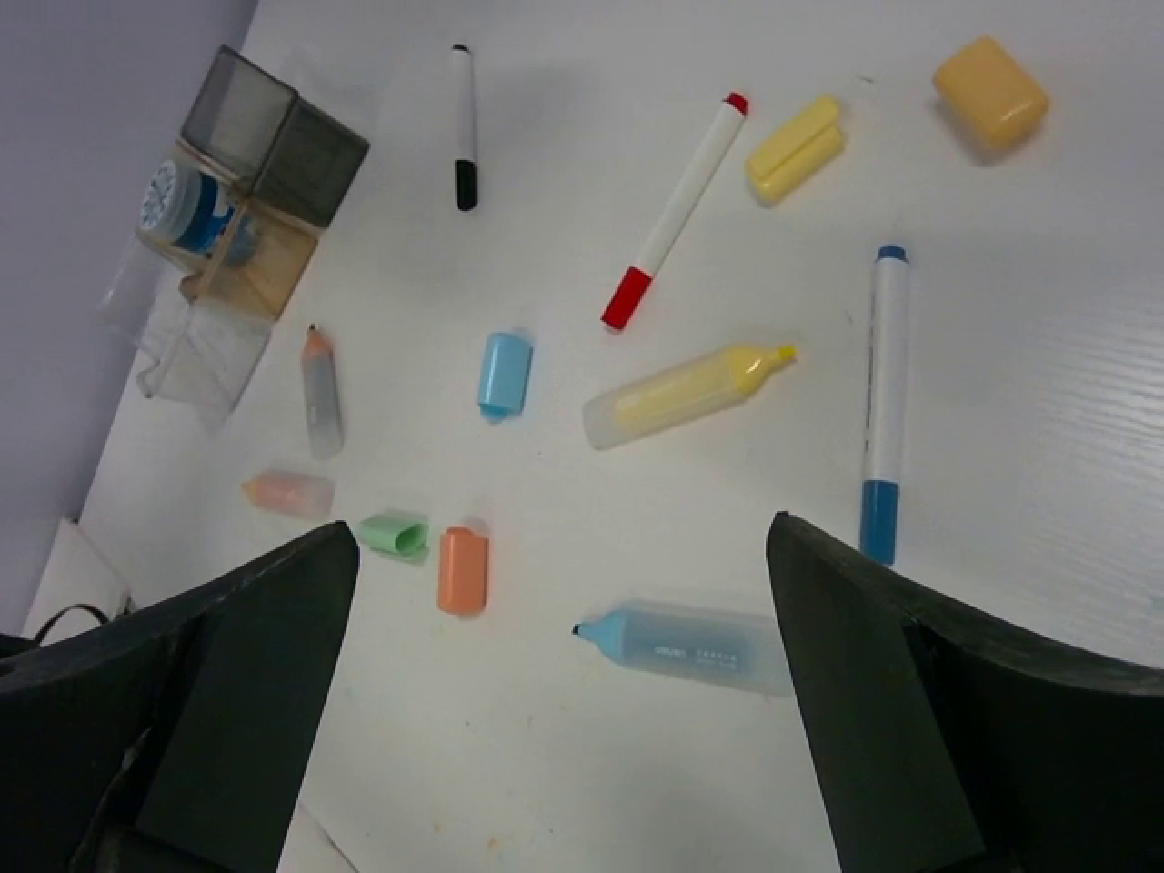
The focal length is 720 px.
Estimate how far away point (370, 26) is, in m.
0.56
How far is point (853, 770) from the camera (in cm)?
10.3
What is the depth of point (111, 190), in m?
0.67
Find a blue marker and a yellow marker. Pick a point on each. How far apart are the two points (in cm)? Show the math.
Blue marker: pixel (892, 271), depth ≈ 27.3 cm
Yellow marker: pixel (810, 140), depth ≈ 29.8 cm
Offset in the image plane ≈ 6.5 cm
Depth offset = 29.8 - 27.3 = 2.5 cm
Total distance = sqrt(offset in the image plane^2 + depth offset^2) = sqrt(6.5^2 + 2.5^2) = 7.0 cm
